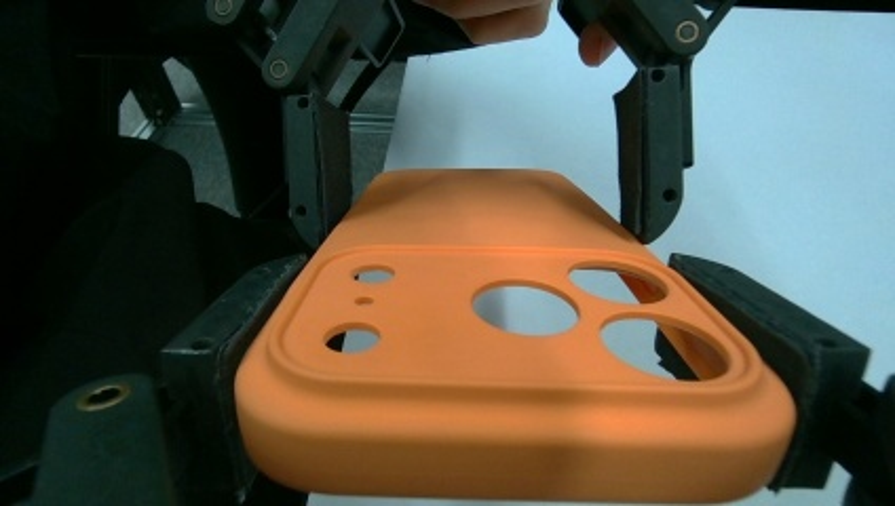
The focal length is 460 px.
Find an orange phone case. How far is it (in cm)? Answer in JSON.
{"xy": [471, 410], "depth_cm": 5.5}
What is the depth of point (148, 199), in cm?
27.5
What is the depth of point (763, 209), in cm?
27.3
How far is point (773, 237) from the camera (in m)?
0.259
